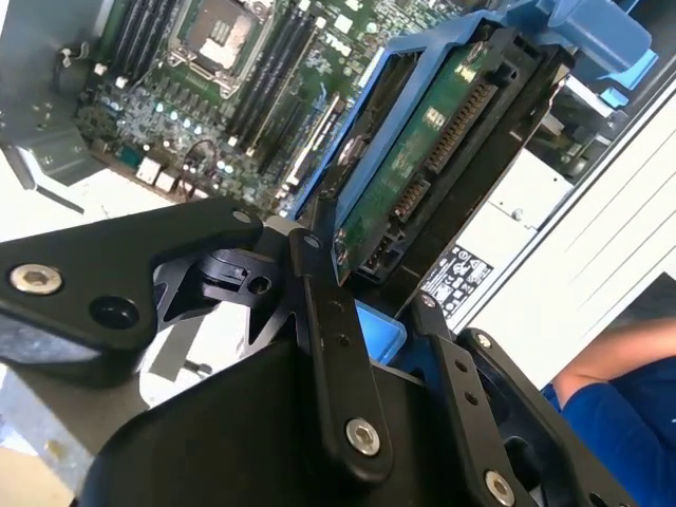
How far away from the viewer does the point at (402, 213) sit? Around 123 mm.
So how far away from us is the point at (616, 405) in this picture? Roughly 767 mm from the viewpoint.
Report the depth value at the point at (53, 372). It's 64 mm away.
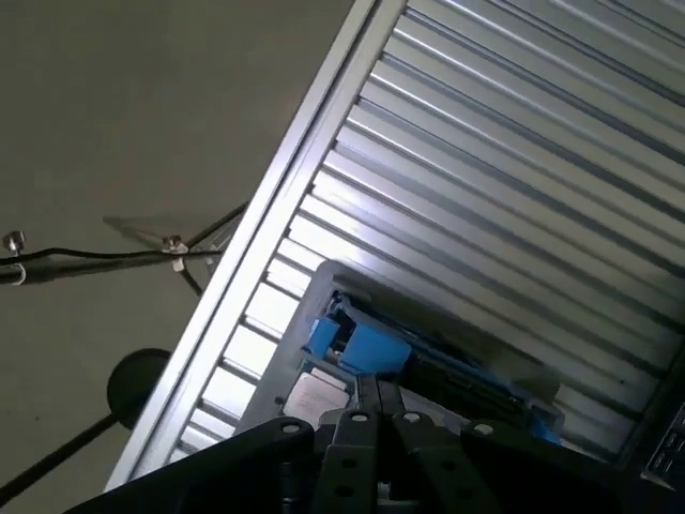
How far away from the viewer does the point at (436, 191) sit? Around 344 mm.
So how far away from us is the point at (283, 424) in this picture? Roughly 107 mm from the viewpoint.
Report the depth value at the point at (649, 488). It's 79 mm away.
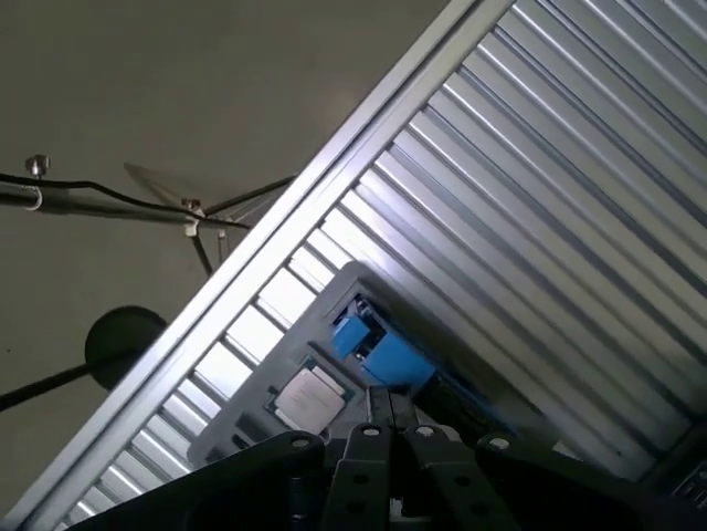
How far away from the viewer does the point at (607, 436) sit? Around 345 mm.
So how far away from us is the point at (132, 288) in this picture? Roughly 1179 mm from the viewpoint.
Report the depth value at the point at (484, 301). It's 344 mm away.
